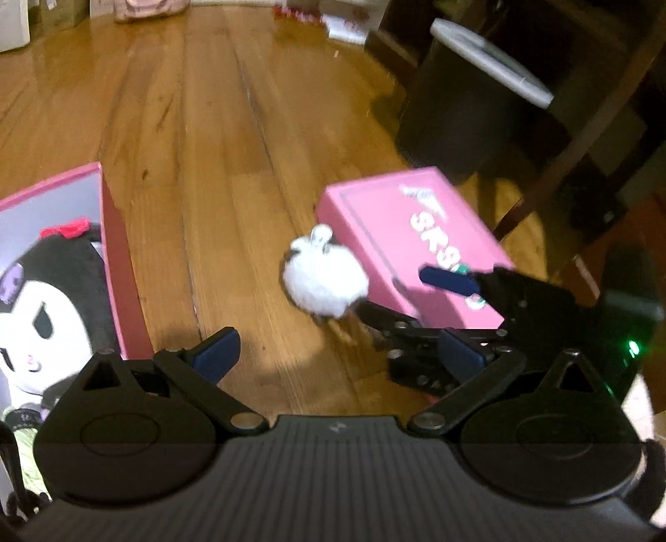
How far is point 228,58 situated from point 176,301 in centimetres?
58.7

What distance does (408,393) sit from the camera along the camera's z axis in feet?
0.98

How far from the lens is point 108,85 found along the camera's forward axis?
16.74 inches

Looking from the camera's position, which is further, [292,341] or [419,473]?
[292,341]

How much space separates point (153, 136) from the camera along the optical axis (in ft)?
1.27

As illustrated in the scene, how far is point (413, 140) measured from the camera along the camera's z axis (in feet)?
1.59

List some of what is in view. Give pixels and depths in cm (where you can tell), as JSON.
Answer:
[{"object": "toy", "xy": [325, 282], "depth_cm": 27.5}, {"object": "black-and-white plush", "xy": [46, 300]}, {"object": "open pink box", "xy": [113, 259]}]

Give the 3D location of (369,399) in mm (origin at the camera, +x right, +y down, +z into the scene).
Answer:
(32, 137, 286)

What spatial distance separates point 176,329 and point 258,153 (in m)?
0.27

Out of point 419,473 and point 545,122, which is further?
point 545,122

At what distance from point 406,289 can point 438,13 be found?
928 mm

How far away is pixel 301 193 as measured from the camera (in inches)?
15.90

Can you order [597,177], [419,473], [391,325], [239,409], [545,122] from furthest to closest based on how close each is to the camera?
[545,122] > [597,177] > [391,325] > [239,409] > [419,473]

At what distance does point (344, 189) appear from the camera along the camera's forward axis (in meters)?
0.35

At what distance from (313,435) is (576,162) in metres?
0.43

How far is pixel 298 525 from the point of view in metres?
0.03

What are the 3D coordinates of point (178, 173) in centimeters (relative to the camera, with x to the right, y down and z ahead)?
(-20.9, -11.4, 36.2)

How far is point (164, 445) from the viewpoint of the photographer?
47 mm
